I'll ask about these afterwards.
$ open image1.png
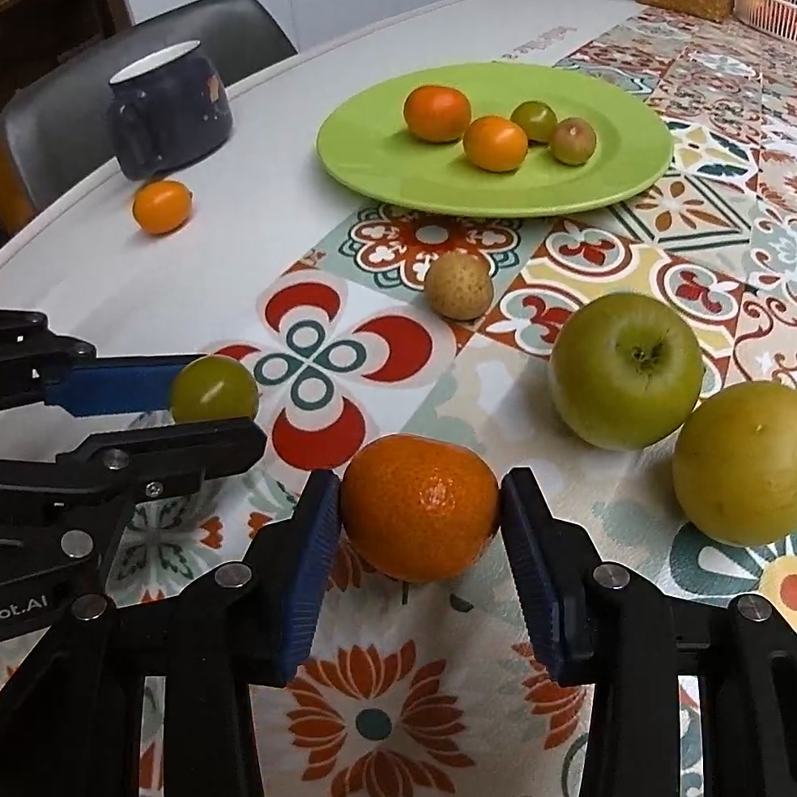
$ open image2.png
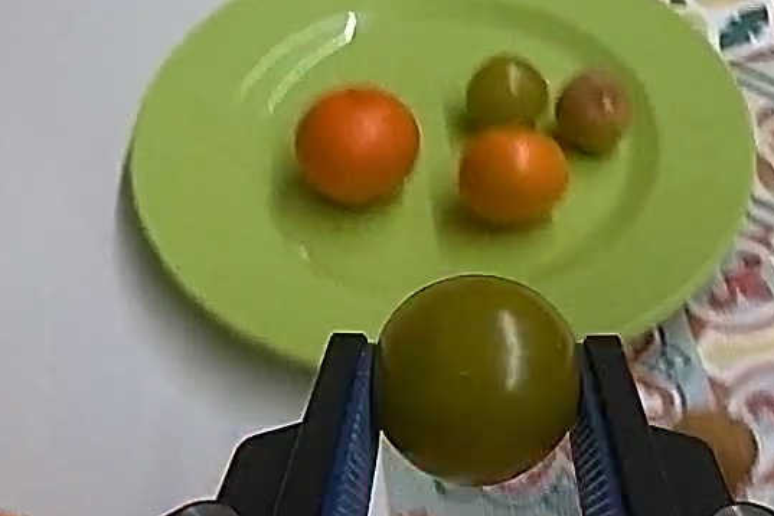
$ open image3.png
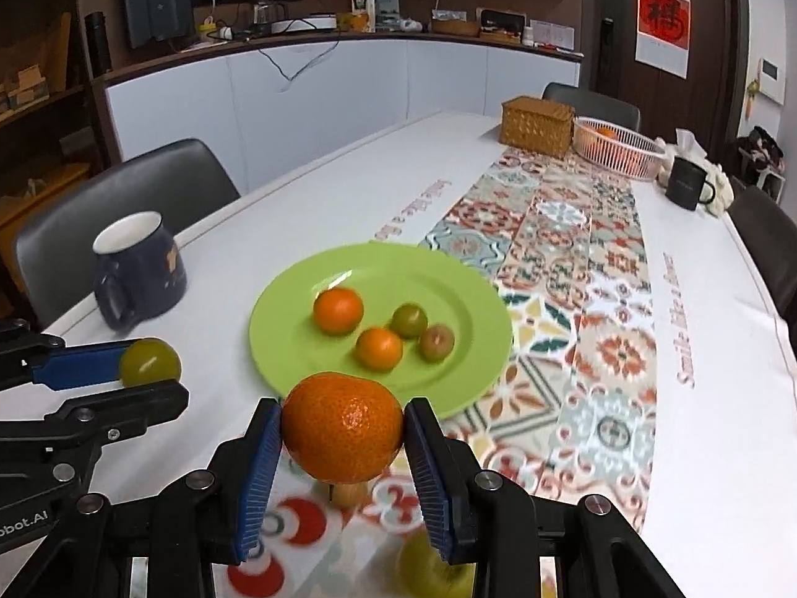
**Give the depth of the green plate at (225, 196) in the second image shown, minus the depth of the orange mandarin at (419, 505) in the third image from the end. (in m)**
0.188 m

